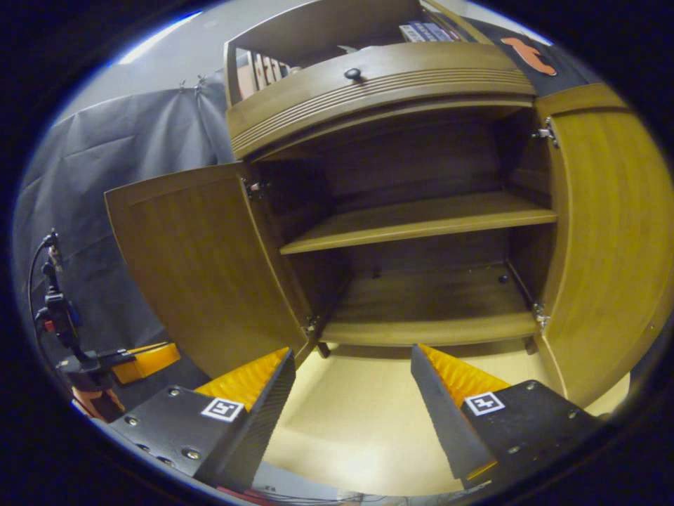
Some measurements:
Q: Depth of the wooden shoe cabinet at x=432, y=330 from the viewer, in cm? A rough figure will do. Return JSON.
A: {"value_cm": 45}
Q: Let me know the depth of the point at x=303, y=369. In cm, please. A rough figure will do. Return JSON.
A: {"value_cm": 57}
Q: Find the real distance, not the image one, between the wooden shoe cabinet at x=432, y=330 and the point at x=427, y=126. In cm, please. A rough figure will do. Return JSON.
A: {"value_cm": 58}
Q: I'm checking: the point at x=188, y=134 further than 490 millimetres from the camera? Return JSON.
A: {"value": true}
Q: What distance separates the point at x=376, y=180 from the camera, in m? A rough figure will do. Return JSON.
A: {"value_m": 0.61}
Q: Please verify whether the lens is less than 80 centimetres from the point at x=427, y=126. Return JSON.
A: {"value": true}
